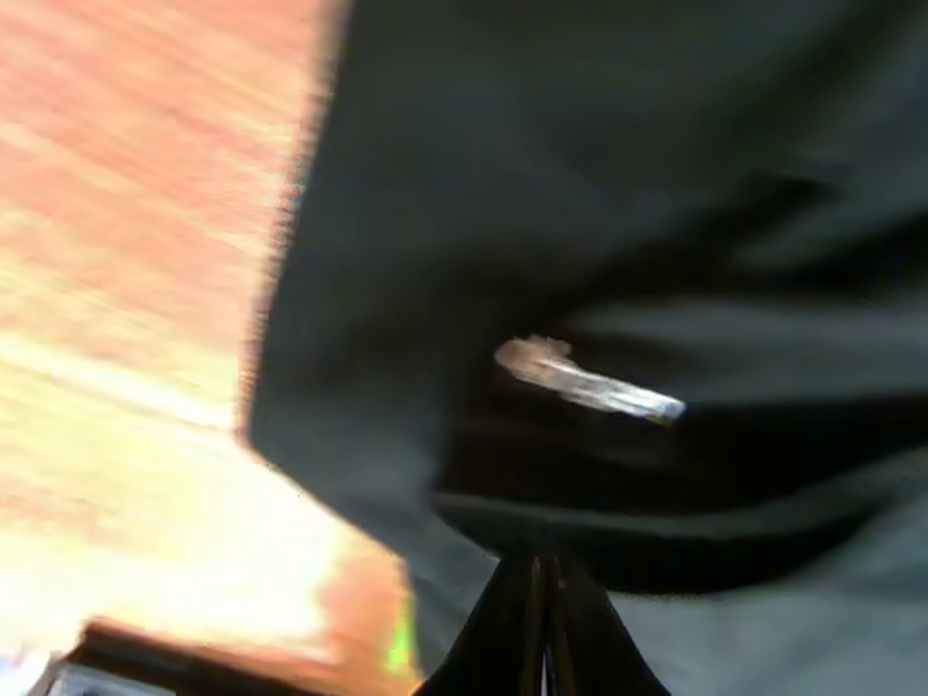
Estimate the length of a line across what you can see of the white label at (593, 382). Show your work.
Physical span ~ 5.0 cm
Edge pixels: (502, 344), (677, 418)
Span in pixels = sqrt((677 - 502)**2 + (418 - 344)**2) = 190 px
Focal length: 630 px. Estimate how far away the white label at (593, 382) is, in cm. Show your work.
Distance = focal length * physical span / span in pixels = 630 * 5.0 / 190 = 16.6 cm
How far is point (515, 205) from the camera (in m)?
0.131
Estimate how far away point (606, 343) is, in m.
0.151
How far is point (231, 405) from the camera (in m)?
0.183
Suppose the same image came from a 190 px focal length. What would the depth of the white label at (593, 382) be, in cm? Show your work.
Distance = focal length * physical span / span in pixels = 190 * 5.0 / 190 = 5.0 cm
